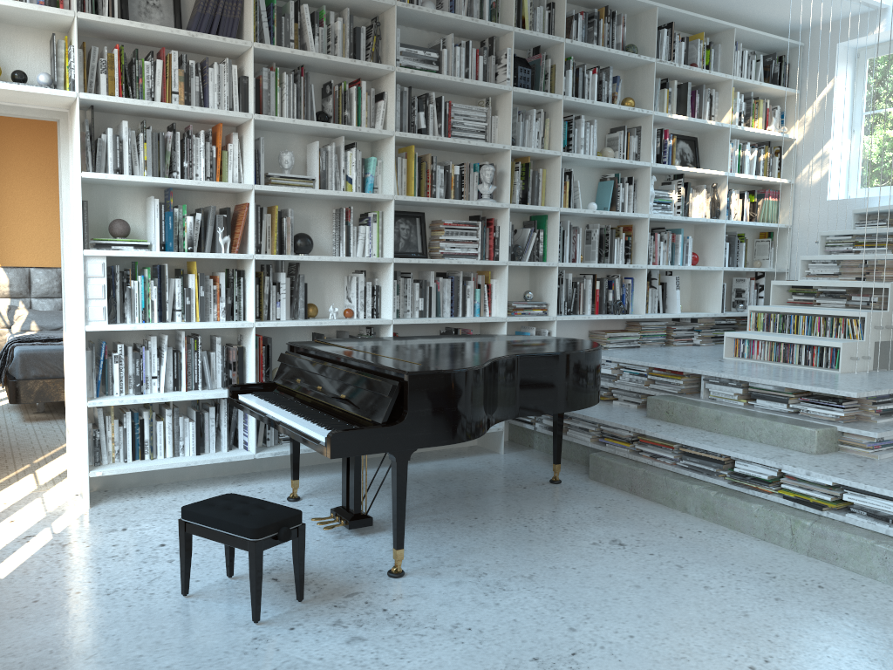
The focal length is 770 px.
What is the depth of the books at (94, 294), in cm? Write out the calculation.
Edges: (95, 256), (96, 322)
Real size ≈ 33.0 cm
Size in the image = √((96 - 95)² + (322 - 256)²) = 66 px
Depth = focal length · real size / size in the image = 770 · 33.0 / 66 = 385.0 cm
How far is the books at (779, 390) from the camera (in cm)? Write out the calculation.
Edges: (748, 388), (809, 392)
Real size ≈ 33.6 cm
Size in the image = √((809 - 748)² + (392 - 388)²) = 61 px
Depth = focal length · real size / size in the image = 770 · 33.6 / 61 = 424.1 cm
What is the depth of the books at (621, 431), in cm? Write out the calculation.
Edges: (599, 427), (638, 433)
Real size ≈ 23.2 cm
Size in the image = √((638 - 599)² + (433 - 427)²) = 39 px
Depth = focal length · real size / size in the image = 770 · 23.2 / 39 = 458.1 cm
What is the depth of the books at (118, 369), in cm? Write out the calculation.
Edges: (118, 343), (119, 395)
Real size ≈ 27.2 cm
Size in the image = √((119 - 118)² + (395 - 343)²) = 52 px
Depth = focal length · real size / size in the image = 770 · 27.2 / 52 = 402.8 cm
